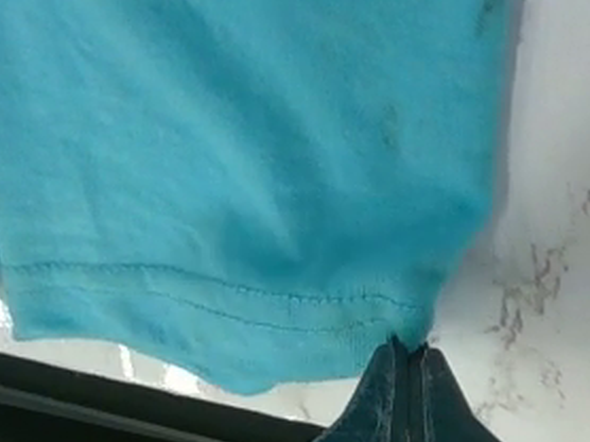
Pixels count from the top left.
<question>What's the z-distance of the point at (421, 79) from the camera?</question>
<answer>14 cm.</answer>
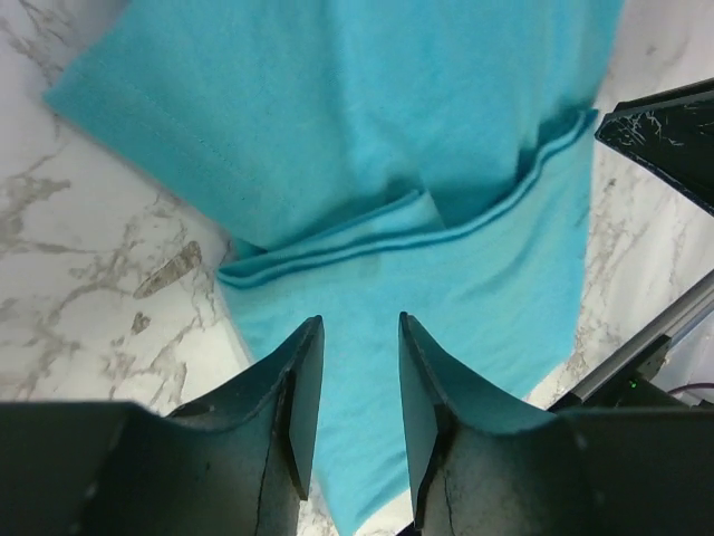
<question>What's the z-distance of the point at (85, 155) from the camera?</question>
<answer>12 cm.</answer>
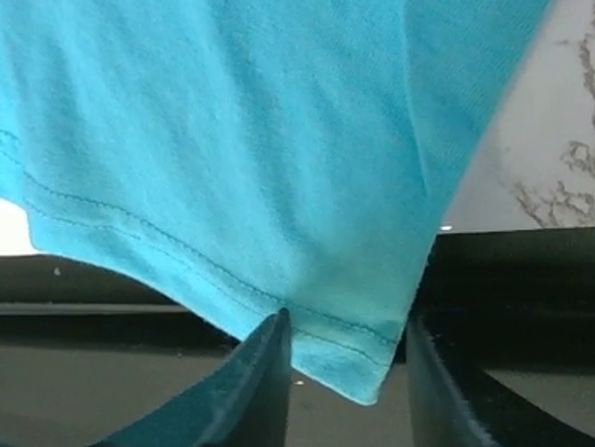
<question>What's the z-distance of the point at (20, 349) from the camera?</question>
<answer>22 cm.</answer>
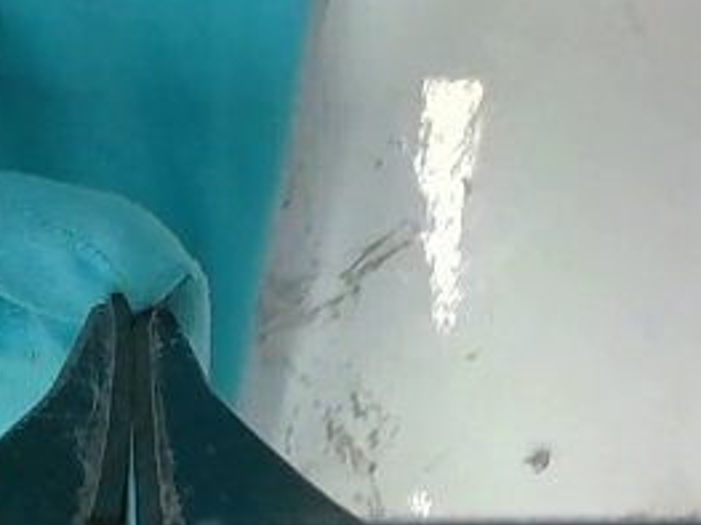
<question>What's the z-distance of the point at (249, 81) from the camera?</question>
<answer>20 cm.</answer>
